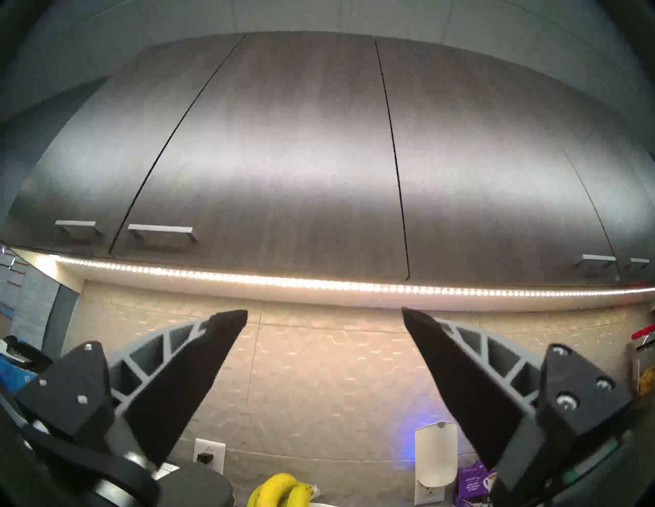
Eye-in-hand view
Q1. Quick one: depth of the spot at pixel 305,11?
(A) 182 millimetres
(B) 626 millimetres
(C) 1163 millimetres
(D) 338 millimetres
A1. (C) 1163 millimetres

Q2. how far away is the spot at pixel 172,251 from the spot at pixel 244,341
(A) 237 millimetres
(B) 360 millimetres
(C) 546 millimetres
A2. (B) 360 millimetres

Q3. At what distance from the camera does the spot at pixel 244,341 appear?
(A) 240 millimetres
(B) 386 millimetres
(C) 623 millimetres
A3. (C) 623 millimetres

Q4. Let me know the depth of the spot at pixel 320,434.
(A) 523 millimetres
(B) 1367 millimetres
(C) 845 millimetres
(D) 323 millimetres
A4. (A) 523 millimetres

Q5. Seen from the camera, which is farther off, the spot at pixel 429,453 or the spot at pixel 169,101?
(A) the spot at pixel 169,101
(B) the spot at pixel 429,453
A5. (A) the spot at pixel 169,101

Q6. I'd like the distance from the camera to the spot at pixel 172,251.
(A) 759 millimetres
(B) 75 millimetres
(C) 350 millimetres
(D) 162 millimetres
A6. (C) 350 millimetres

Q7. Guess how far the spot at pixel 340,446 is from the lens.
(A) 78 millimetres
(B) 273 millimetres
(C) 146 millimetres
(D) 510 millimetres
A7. (D) 510 millimetres

